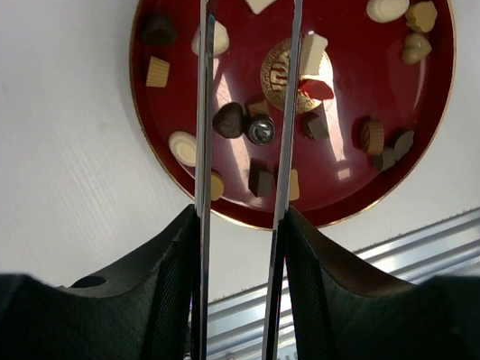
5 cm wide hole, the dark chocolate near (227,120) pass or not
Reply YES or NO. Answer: YES
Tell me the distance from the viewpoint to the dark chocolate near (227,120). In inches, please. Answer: 13 in.
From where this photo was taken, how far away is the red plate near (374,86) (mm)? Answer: Approximately 354 mm.
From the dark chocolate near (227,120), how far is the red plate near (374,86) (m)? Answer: About 0.15 m apart.
